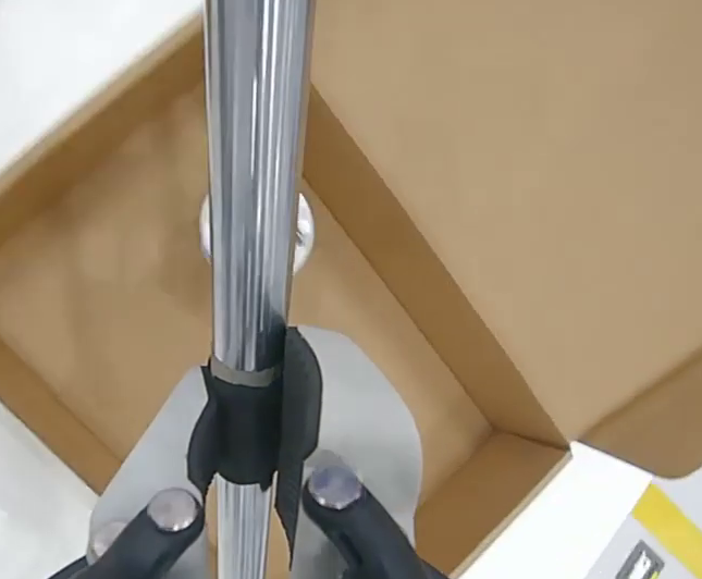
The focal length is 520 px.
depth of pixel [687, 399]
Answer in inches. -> roughly 12.4 in
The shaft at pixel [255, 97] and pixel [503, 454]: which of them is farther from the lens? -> pixel [503, 454]
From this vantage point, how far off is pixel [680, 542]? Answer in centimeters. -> roughly 120.5 cm
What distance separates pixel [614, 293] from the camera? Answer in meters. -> roughly 0.317 m
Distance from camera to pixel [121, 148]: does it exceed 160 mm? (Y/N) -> Y
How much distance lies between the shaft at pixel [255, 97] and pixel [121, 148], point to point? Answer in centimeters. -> roughly 23.3 cm
